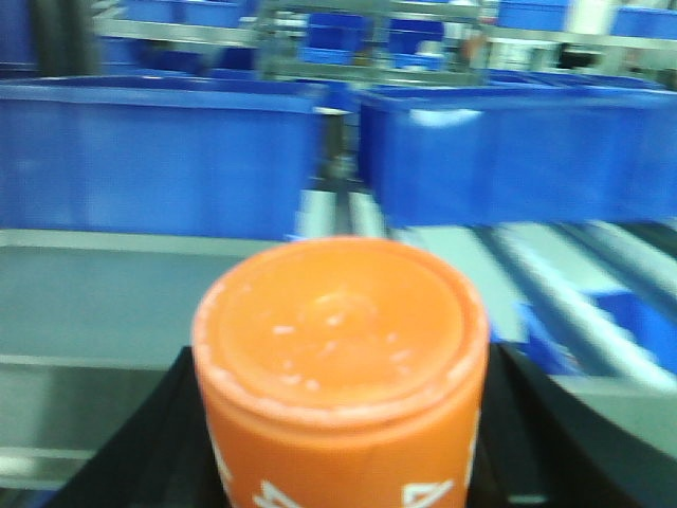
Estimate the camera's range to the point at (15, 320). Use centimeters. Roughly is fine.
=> Somewhere near 42 cm.
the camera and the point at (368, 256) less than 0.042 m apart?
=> no
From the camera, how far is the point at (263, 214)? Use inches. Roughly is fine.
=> Estimated at 22 in.
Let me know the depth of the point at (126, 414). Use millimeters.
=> That's 311 mm.
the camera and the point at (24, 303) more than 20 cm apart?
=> yes
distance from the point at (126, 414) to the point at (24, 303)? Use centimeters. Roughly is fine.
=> roughly 20 cm
